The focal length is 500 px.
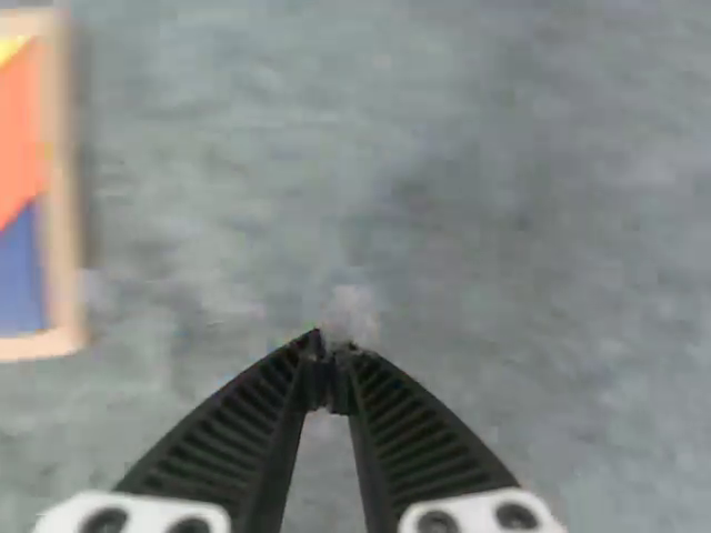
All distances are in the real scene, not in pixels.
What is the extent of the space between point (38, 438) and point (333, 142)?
6.49 inches

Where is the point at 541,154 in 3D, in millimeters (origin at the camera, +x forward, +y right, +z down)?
(207, 72, -46)

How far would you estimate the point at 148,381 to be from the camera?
0.655 feet

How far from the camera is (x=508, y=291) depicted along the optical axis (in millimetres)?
210

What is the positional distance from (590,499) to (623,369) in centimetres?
5.9

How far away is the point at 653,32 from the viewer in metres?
0.21

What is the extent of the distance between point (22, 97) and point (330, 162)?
114 millimetres

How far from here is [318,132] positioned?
20.0 cm

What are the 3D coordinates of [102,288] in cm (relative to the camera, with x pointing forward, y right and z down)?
(19.7, -10.3, 0.8)

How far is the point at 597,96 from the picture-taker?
0.681 ft

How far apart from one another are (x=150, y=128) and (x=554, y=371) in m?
0.19

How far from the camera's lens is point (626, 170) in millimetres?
211

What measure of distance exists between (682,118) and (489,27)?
91 millimetres

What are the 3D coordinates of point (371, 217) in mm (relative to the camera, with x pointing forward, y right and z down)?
(203, 2, -20)

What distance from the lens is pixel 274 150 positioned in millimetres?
199

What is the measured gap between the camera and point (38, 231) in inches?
7.49

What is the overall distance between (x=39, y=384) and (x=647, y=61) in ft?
0.91

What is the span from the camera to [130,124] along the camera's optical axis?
19.3 centimetres
